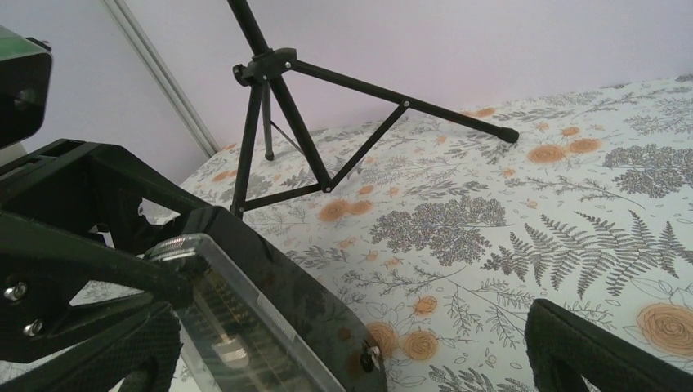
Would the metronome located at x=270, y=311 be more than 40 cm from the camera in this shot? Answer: No.
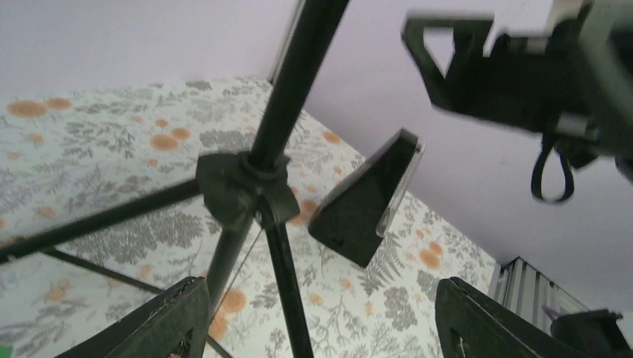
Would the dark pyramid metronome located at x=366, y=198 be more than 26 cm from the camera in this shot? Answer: Yes.
